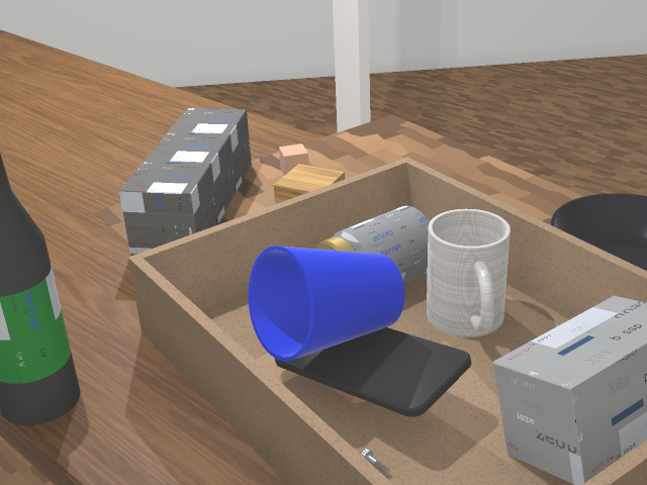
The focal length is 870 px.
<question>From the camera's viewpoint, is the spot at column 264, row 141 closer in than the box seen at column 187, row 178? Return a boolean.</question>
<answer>False</answer>
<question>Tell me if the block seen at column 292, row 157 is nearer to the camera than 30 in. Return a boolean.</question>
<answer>False</answer>
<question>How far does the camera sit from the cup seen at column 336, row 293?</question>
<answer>23.9 in.</answer>
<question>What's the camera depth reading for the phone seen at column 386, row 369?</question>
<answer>24.6 in.</answer>
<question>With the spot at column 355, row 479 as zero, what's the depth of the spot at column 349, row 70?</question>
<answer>72.2 in.</answer>
